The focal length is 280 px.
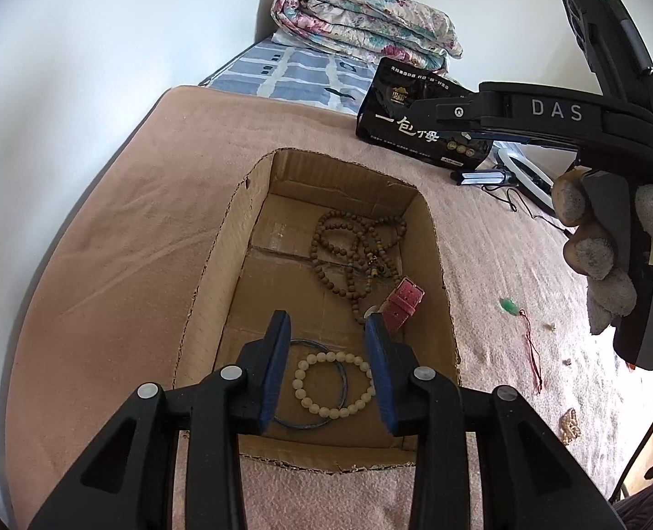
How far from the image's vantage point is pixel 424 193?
0.388m

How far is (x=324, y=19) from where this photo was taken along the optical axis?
2.326 ft

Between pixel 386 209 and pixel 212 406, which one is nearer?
pixel 212 406

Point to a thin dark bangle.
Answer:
(307, 426)

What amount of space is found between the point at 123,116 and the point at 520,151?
3.621ft

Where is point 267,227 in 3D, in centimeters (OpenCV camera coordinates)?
(-5.8, -3.7, 27.1)

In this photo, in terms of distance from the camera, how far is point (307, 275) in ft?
0.834

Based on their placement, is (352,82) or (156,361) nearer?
(156,361)

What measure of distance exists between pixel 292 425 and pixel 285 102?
485 mm

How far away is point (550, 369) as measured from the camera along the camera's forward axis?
261 mm

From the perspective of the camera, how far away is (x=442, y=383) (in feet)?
0.240

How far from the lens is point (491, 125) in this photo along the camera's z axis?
0.327 ft

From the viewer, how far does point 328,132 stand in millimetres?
420

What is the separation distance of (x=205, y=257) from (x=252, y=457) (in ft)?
0.581

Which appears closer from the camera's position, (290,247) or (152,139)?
(290,247)

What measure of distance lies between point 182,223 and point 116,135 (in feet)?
0.676

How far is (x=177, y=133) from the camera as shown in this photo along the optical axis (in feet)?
1.081

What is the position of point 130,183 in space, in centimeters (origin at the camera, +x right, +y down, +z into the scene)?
(-23.1, -9.2, 26.3)

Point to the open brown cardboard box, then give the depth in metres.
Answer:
(234, 244), 0.219 metres
